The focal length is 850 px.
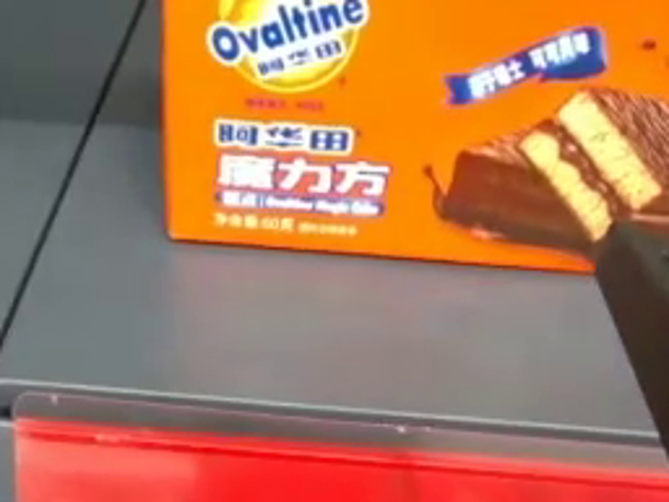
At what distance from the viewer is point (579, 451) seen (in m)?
0.228

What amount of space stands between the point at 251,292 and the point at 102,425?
0.209 ft

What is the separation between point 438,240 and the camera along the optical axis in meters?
0.279

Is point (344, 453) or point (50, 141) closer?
point (344, 453)

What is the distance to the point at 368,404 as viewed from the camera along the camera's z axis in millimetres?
230

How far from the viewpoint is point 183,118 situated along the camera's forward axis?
25.5 centimetres

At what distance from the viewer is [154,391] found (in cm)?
22.4

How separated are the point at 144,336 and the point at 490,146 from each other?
116mm

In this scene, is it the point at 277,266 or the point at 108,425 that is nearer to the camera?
the point at 108,425

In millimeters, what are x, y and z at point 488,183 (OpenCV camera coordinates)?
(45, -20, 268)

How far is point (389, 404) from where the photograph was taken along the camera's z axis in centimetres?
23.1

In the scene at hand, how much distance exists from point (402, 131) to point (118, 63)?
16.9 centimetres

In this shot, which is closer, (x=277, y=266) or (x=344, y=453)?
(x=344, y=453)

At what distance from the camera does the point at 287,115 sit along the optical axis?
25.5cm

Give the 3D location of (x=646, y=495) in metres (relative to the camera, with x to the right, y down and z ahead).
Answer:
(0.078, 0.062, 0.229)

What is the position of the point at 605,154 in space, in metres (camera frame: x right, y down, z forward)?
(0.078, -0.028, 0.263)

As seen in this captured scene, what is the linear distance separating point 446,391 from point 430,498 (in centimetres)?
2.9

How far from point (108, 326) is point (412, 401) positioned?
0.290ft

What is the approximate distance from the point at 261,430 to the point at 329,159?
8.6cm

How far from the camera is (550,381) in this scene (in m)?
0.246

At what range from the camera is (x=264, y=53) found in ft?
0.806
